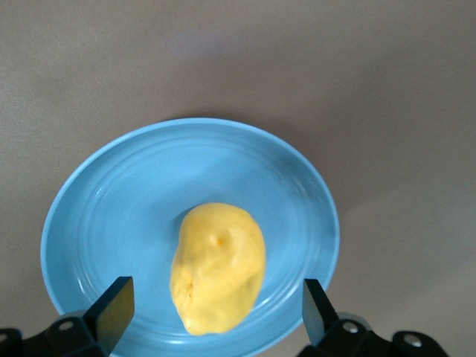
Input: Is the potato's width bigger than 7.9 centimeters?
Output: Nope
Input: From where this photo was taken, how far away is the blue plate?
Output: The blue plate sits 19 centimeters from the camera.
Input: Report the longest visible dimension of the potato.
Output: The longest side of the potato is approximately 9 centimeters.
